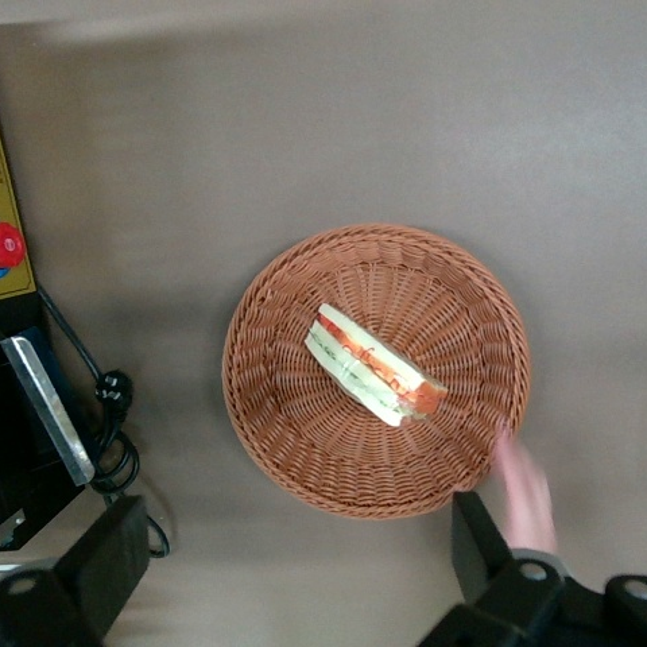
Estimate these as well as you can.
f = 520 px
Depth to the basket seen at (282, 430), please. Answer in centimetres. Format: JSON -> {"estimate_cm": 54.7}
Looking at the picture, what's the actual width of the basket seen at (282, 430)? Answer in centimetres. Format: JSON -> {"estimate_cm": 29.0}
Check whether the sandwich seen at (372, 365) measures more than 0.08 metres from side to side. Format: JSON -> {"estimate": false}
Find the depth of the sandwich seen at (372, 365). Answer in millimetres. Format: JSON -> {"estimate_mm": 456}
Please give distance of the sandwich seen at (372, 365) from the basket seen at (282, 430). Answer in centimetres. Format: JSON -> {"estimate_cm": 15.0}
